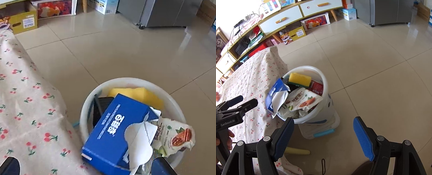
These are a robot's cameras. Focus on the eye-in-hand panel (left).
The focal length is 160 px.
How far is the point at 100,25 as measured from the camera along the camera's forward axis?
114.0 centimetres

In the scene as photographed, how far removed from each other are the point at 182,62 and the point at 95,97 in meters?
1.017

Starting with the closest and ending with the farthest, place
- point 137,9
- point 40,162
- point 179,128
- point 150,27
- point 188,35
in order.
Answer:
point 40,162
point 179,128
point 137,9
point 150,27
point 188,35

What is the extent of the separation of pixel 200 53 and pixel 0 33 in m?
1.515

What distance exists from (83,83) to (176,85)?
528 mm

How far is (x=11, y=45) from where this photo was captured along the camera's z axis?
1.021 feet

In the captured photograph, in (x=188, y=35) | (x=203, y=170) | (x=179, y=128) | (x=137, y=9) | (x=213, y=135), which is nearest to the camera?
(x=179, y=128)

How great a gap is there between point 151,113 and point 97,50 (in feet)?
2.455

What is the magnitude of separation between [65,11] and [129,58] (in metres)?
0.638

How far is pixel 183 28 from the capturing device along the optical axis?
1654 mm

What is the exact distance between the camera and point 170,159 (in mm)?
226

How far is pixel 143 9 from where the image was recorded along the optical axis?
114.0cm

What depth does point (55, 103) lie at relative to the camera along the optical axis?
237mm

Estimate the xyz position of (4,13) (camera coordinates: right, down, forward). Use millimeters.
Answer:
(-645, -522, 829)

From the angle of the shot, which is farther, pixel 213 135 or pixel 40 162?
pixel 213 135

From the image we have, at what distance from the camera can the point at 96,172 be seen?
0.184 meters

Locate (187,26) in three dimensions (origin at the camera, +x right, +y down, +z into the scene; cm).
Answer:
(95.7, -75.3, 167.8)

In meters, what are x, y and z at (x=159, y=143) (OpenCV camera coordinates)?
(0.075, 0.077, 0.213)

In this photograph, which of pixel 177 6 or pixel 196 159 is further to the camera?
pixel 177 6

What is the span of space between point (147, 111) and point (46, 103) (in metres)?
0.147

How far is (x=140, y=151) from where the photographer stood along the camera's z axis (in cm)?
18.7

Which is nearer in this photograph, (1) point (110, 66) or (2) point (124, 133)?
(2) point (124, 133)

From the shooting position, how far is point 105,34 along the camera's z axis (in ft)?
3.460
